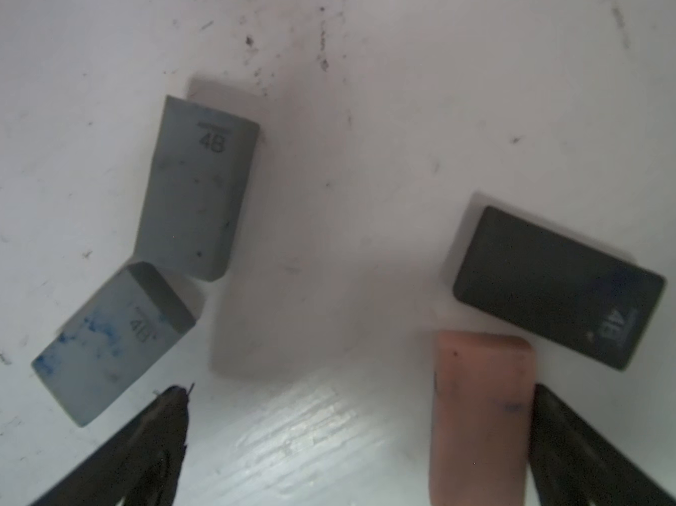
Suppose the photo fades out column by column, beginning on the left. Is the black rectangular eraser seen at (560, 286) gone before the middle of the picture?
no
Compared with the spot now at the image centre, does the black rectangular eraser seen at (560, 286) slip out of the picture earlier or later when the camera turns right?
later
